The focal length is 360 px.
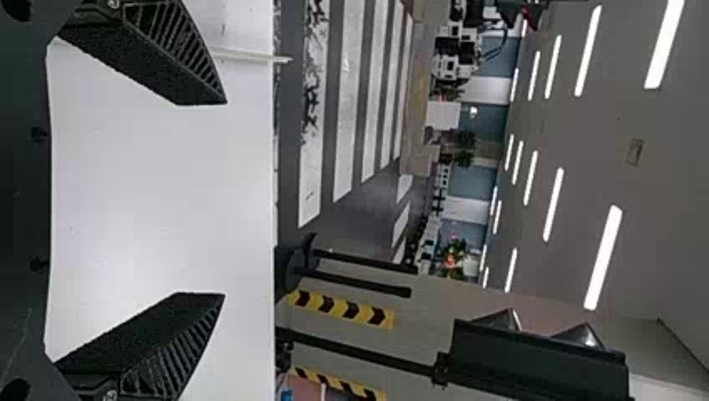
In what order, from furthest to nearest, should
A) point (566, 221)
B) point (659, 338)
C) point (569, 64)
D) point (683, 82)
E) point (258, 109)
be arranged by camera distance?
point (569, 64), point (566, 221), point (683, 82), point (659, 338), point (258, 109)

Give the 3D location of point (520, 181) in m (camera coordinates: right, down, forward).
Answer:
(4.236, -0.449, 9.221)

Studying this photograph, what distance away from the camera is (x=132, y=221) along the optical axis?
40.3 centimetres

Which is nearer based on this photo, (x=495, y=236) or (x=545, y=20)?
(x=545, y=20)

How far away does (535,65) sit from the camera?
9.512 m

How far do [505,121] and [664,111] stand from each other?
11.435 metres

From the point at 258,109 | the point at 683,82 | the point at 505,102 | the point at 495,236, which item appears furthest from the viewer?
the point at 505,102

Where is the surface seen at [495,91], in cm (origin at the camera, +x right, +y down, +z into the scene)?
(537.7, -412.0, 1377.7)

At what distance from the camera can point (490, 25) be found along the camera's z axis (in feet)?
33.044

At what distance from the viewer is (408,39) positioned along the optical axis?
5.673 metres

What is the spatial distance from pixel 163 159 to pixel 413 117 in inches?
263.42

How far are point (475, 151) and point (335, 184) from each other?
1226.3cm

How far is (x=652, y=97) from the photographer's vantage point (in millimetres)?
3315

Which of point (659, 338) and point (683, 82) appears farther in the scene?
point (683, 82)

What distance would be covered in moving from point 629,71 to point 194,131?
4883mm

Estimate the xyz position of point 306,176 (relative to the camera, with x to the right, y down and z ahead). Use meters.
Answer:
(-0.358, -0.169, 2.722)

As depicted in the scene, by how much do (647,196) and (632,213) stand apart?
26.3 centimetres

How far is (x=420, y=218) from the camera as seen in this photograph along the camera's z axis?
1238.6 cm

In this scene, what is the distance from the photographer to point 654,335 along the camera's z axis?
250.9cm

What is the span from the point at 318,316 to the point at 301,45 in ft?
6.263

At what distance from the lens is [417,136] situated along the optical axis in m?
7.168

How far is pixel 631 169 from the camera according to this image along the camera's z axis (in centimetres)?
350.0

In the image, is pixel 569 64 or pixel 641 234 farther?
pixel 569 64
